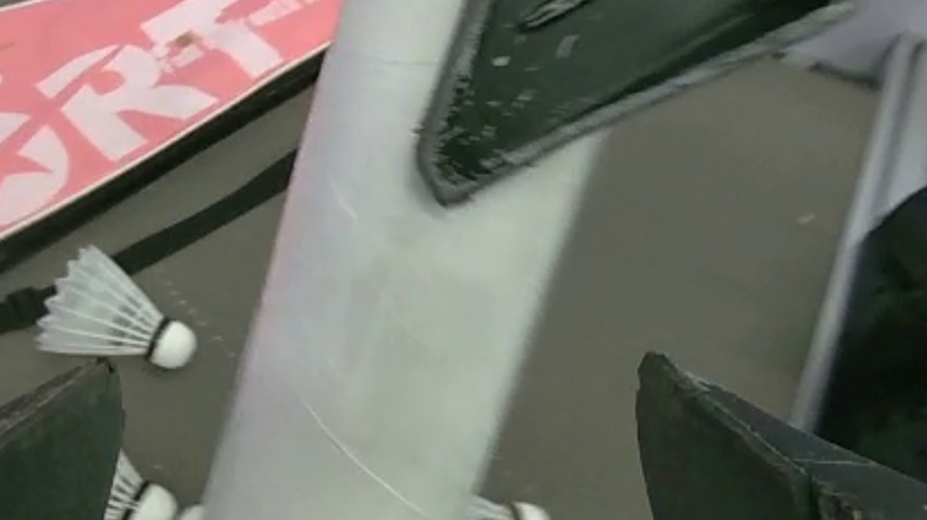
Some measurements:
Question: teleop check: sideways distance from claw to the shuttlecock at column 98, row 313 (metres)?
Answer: left by 0.151

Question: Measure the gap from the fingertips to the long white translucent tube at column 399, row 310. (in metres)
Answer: 0.036

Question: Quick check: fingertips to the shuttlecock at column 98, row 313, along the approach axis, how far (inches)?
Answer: 8.2

